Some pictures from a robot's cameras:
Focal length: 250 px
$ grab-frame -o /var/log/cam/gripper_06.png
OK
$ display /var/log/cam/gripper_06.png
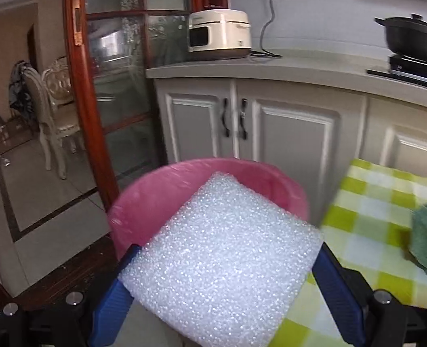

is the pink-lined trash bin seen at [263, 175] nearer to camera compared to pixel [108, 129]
yes

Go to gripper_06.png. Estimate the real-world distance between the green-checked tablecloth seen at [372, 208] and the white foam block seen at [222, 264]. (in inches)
approximately 15.3 in

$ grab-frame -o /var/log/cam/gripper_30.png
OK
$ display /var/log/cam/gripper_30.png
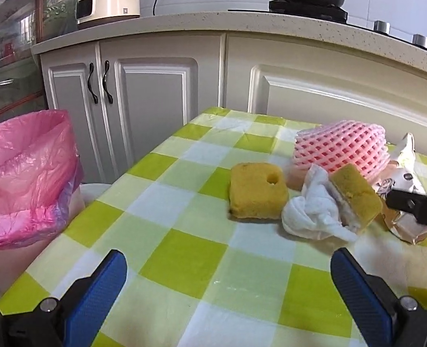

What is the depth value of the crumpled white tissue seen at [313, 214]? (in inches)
approximately 7.3 in

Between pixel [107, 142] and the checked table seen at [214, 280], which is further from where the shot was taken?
pixel [107, 142]

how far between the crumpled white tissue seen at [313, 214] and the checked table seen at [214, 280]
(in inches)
approximately 3.7 in

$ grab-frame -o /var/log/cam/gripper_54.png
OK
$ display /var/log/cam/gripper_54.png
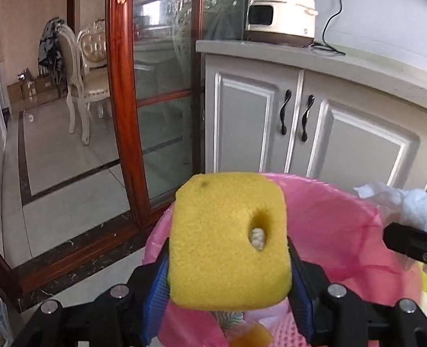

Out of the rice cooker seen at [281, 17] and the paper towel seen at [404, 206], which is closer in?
the paper towel

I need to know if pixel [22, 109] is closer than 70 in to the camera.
no

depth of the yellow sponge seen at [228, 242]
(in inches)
approximately 4.1 in

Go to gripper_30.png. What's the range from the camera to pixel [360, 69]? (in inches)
approximately 14.8 in

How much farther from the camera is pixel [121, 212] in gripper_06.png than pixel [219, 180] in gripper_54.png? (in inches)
6.8 in

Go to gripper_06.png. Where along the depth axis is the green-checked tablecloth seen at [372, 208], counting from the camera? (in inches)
approximately 14.4 in

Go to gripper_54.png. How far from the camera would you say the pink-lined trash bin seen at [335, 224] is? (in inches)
approximately 10.6 in

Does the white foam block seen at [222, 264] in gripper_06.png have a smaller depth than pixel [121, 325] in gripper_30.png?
yes

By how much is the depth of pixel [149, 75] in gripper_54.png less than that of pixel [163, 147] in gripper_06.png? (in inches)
17.1 in

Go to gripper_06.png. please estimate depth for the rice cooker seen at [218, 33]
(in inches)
approximately 34.7 in

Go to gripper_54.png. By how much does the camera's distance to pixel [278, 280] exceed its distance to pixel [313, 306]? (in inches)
approximately 0.9 in

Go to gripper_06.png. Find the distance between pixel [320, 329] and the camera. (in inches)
approximately 8.2 in

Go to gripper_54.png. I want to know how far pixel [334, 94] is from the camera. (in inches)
approximately 20.3 in

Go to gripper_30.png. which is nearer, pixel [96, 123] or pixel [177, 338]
pixel [177, 338]

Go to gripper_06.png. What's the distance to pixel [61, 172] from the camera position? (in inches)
approximately 76.1 in

